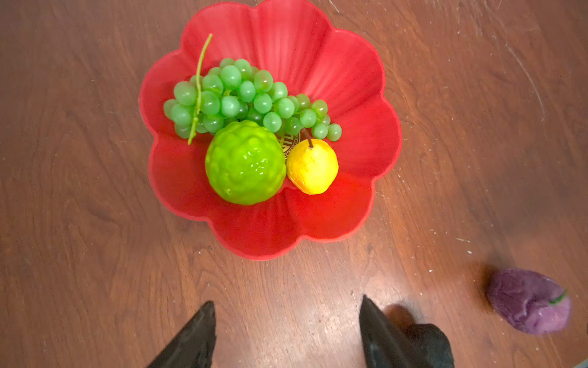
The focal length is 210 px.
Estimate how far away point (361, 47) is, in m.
0.225
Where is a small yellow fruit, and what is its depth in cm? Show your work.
Location: (312, 167)
Endpoints: (291, 146), (331, 183)
Size in pixels = sqrt((331 - 291)^2 + (183 - 146)^2) = 54 px
Real size: about 5.5 cm
Distance from the camera = focal length * real size / size in pixels = 210 * 5.5 / 54 = 21.4 cm
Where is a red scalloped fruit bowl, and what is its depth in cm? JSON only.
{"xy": [286, 34], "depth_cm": 24.7}
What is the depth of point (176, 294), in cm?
22.1
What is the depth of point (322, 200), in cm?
22.8
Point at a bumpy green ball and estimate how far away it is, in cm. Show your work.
Location: (245, 162)
Endpoints: (205, 167), (285, 158)
Size in pixels = sqrt((285 - 205)^2 + (167 - 158)^2) = 81 px
Real size: about 7.4 cm
Distance from the camera = focal length * real size / size in pixels = 210 * 7.4 / 81 = 19.2 cm
